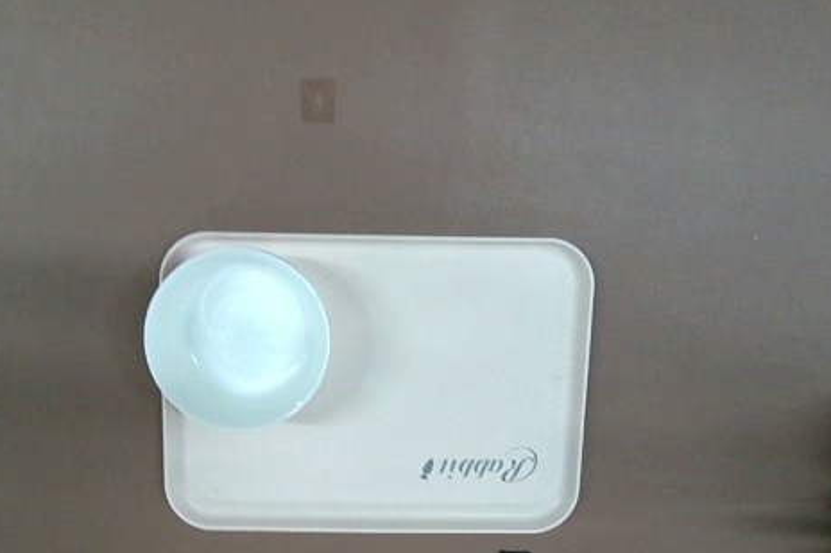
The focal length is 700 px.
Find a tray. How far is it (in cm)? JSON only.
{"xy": [443, 423], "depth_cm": 51.0}
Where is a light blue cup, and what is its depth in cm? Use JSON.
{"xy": [235, 337], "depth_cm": 48.3}
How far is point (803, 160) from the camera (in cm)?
48.5
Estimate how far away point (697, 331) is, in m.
0.503
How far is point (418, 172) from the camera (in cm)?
48.5
